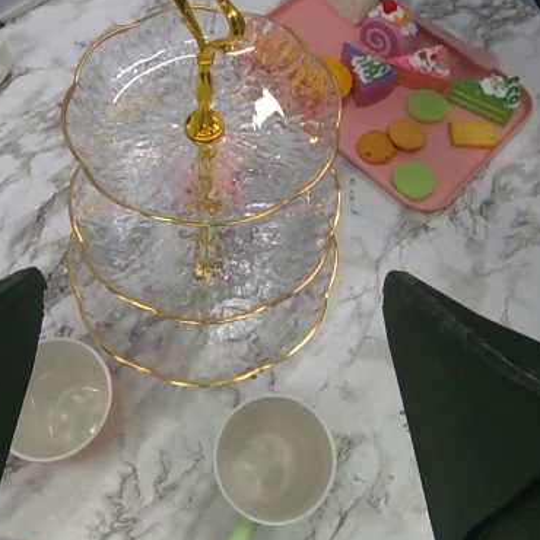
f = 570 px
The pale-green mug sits 359 millimetres from the gripper's fingertips.
